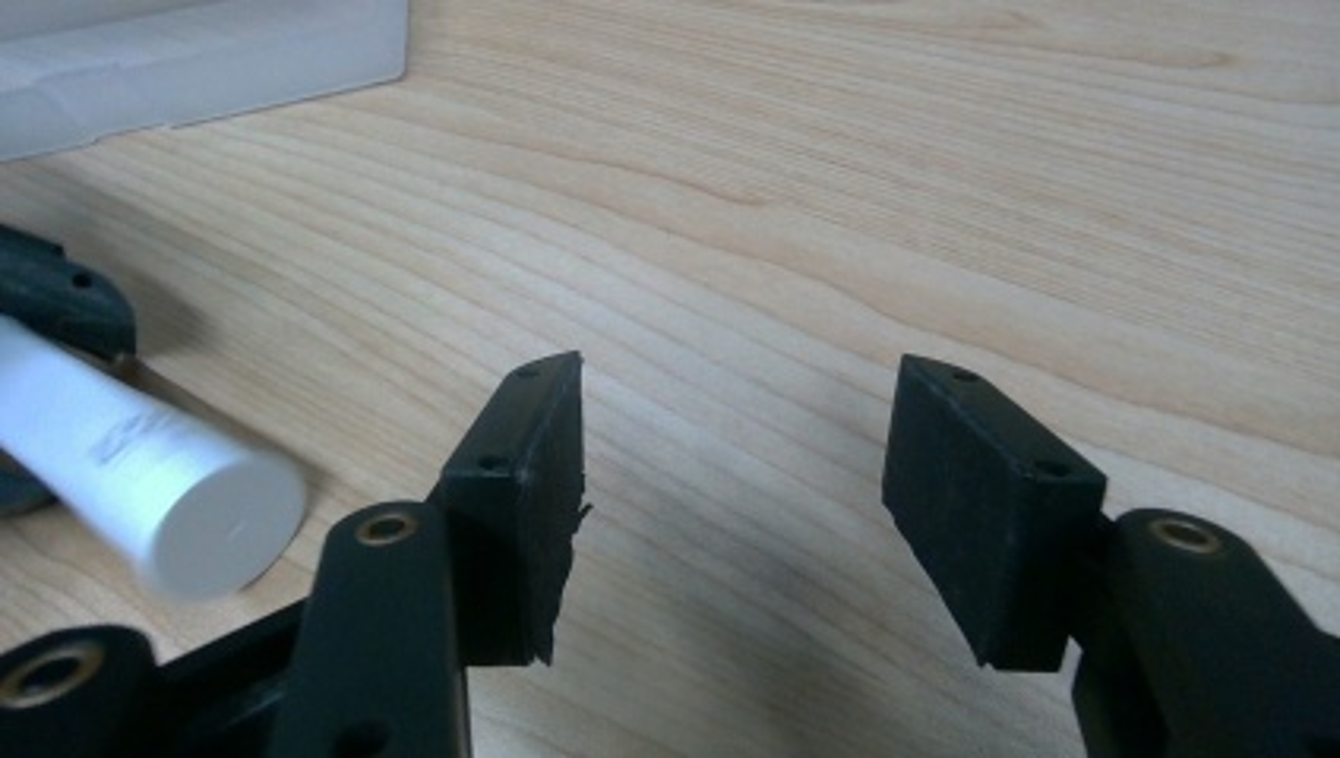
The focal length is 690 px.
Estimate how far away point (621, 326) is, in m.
0.148
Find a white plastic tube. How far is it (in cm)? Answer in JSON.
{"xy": [184, 497], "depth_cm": 10.8}
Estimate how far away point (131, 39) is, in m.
0.232
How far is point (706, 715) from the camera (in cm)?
10.7
